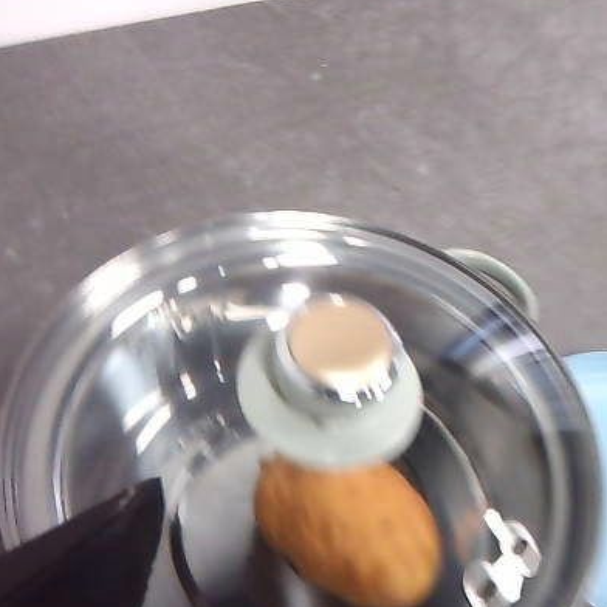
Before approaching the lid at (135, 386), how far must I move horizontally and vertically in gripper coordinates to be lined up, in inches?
Left: 4.6 inches and down: 2.0 inches
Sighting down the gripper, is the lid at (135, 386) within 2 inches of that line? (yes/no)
No
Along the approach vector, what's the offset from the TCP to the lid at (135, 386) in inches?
Approximately 6.8 inches
